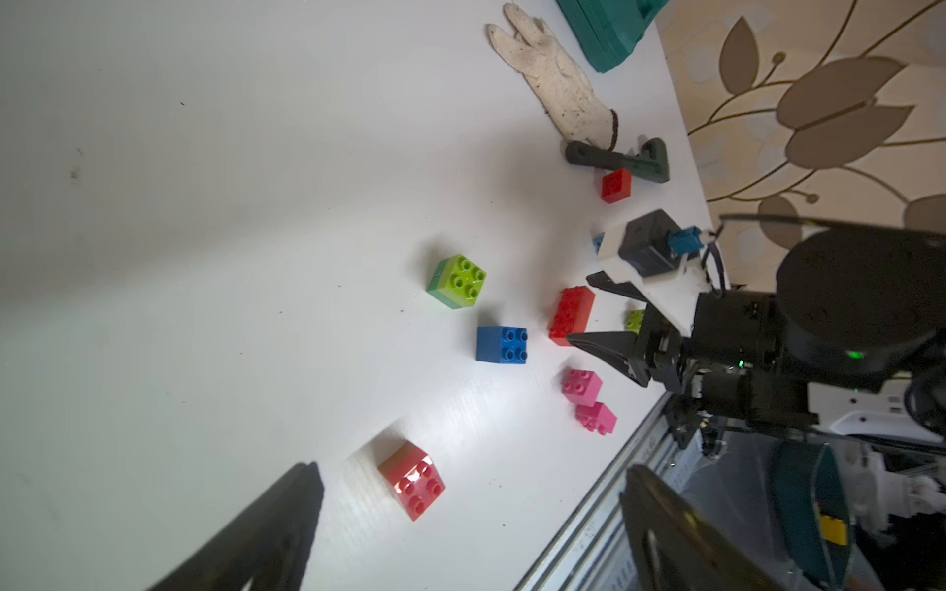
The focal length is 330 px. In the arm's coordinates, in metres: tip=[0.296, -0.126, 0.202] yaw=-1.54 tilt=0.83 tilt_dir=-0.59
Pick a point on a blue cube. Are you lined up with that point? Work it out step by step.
Blue cube: at (500, 341)
Where the gripper would land, going straight down: (339, 404)
Offset right in the picture ≈ 0.127 m
Offset up in the picture ≈ 0.046 m
Picture right, in the arm's axes = (cos(yaw), sin(yaw)) = (cos(-1.54), sin(-1.54)) = (0.031, -1.000)
Picture up, in the arm's axes = (-sin(yaw), cos(yaw)) = (1.000, 0.031)
Move = offset right * picture right + offset up * picture up = 0.127 * (0.031, -1.000) + 0.046 * (1.000, 0.031) = (0.050, -0.126) m
Goal = tip + move = (0.296, -0.126) + (0.050, -0.126) = (0.346, -0.252) m
Length of the move = sqrt(0.050^2 + (-0.126)^2) = 0.136 m
Lined up (within 0.02 m)? 0.136 >= 0.02, so no
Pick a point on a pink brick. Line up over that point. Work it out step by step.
Pink brick: at (596, 417)
Where the gripper would land, going straight down: (339, 404)
Offset right in the picture ≈ 0.268 m
Offset up in the picture ≈ -0.029 m
Picture right, in the arm's axes = (cos(yaw), sin(yaw)) = (cos(-1.54), sin(-1.54)) = (0.031, -1.000)
Picture up, in the arm's axes = (-sin(yaw), cos(yaw)) = (1.000, 0.031)
Move = offset right * picture right + offset up * picture up = 0.268 * (0.031, -1.000) + (-0.029) * (1.000, 0.031) = (-0.021, -0.269) m
Goal = tip + move = (0.296, -0.126) + (-0.021, -0.269) = (0.275, -0.395) m
Length of the move = sqrt((-0.021)^2 + (-0.269)^2) = 0.270 m
Lined up before moving (within 0.02 m)? 0.270 >= 0.02, so no
